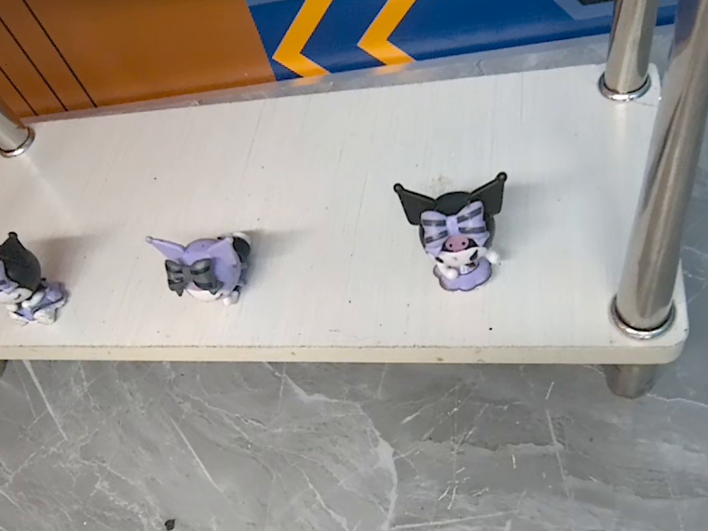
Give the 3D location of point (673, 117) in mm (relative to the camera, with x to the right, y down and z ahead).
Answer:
(107, -45, 212)

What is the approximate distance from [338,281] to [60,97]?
47.3cm

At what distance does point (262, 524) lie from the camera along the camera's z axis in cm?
36.2

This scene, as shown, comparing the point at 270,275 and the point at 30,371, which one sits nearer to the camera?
the point at 270,275

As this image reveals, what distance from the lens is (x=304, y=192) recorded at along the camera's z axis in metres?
0.417

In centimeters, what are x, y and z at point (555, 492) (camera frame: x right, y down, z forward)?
(11.1, 11.8, 32.9)

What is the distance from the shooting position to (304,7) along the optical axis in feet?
1.919

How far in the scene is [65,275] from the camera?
0.431m

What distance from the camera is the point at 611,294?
0.318m

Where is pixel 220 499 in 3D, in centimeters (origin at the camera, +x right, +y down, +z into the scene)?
(-8.3, 13.7, 37.9)

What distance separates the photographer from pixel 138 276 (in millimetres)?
413

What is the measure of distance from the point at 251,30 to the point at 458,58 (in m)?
0.190

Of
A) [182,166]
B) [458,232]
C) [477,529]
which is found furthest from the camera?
[182,166]

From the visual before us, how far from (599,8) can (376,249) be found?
1.062 ft

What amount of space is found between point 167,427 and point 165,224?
0.417ft

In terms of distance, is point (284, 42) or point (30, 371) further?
point (284, 42)

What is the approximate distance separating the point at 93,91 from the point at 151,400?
1.226ft

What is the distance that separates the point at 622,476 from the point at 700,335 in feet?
0.316

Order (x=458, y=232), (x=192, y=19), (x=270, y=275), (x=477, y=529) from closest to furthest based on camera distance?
(x=458, y=232), (x=477, y=529), (x=270, y=275), (x=192, y=19)

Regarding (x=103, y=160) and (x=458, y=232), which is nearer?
(x=458, y=232)

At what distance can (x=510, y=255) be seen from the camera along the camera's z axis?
347 millimetres

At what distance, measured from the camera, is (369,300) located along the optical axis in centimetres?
35.5

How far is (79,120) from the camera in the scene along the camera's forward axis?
52.9cm
